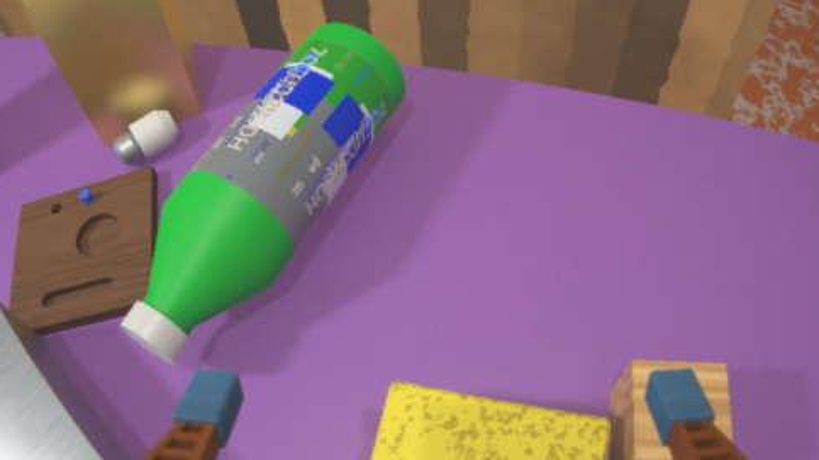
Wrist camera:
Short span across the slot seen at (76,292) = 0.9 centimetres
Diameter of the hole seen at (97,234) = 2.9 centimetres
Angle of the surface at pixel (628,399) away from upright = 2 deg
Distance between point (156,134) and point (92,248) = 7.6 centimetres
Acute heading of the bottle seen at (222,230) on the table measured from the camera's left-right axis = 62 deg
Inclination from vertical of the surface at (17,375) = 90 deg
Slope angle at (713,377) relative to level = 0 deg
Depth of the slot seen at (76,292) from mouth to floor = 0.5 centimetres
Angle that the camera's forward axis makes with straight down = 33 deg
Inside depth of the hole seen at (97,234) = 0.6 centimetres
